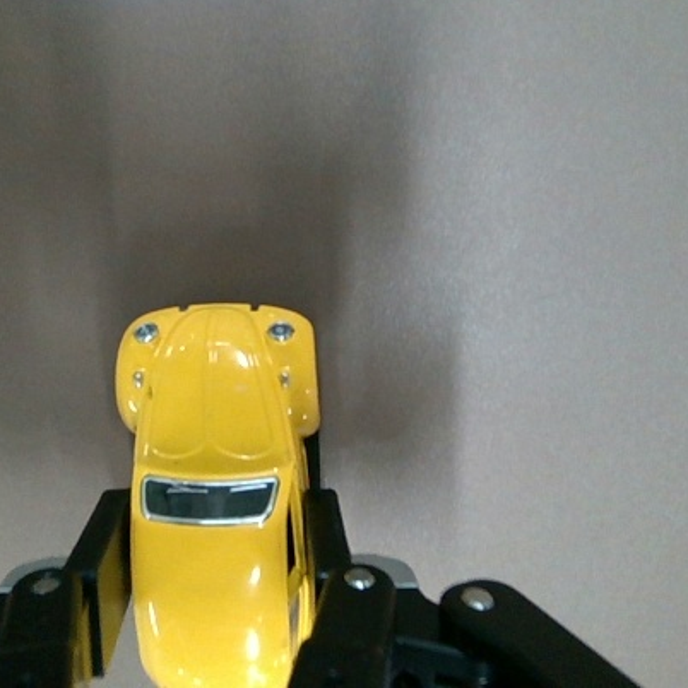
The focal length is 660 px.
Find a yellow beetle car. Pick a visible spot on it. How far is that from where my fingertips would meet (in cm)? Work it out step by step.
Where the fingertips would meet: pixel (220, 521), depth ≈ 16.4 cm
Yellow beetle car: pixel (216, 380), depth ≈ 13.3 cm
Forward = object depth - fingertip depth = 13.3 - 16.4 = -3.1 cm
Right of the fingertips ≈ 0.1 cm
Down from the fingertips ≈ -3.9 cm
Total distance = √(forward² + right² + down²) = √((-3.1)² + 0.1² + (-3.9)²) = 5.0 cm
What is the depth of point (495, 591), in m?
0.108
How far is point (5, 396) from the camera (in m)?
0.168
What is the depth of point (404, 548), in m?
0.169
